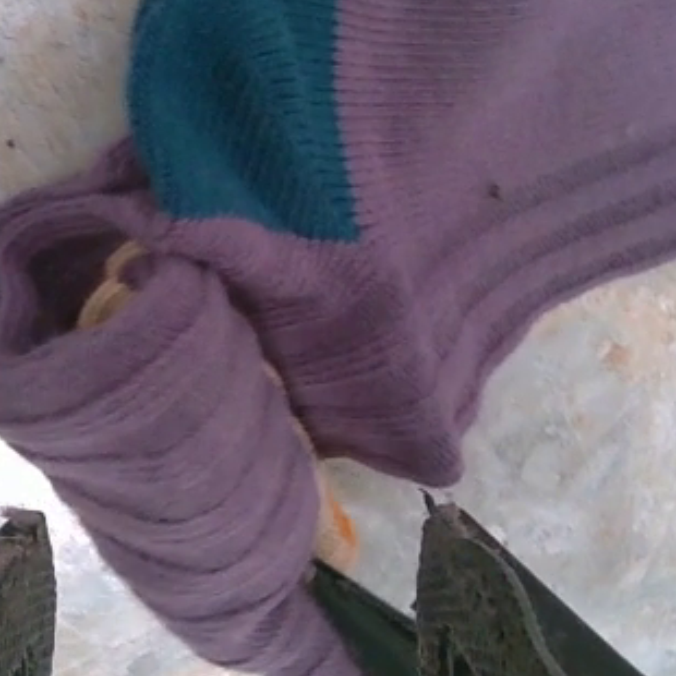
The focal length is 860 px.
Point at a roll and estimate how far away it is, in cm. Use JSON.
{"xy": [173, 432], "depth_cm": 11.6}
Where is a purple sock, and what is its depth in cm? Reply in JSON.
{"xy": [559, 147], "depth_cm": 16.4}
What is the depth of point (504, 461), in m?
0.206
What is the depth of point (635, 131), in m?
0.170
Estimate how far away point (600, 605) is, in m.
0.248
